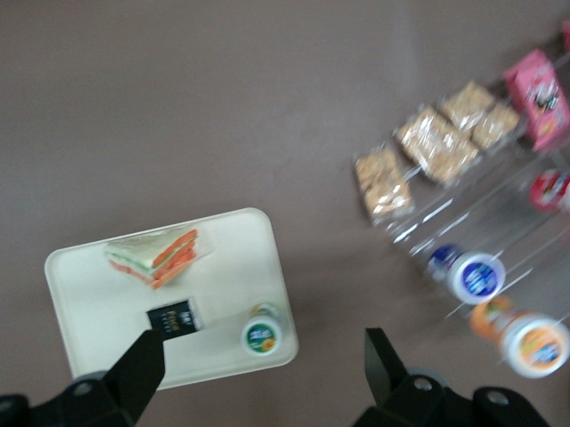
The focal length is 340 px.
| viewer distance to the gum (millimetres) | 485 |
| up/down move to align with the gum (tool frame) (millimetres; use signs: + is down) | 158 |
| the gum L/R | left |
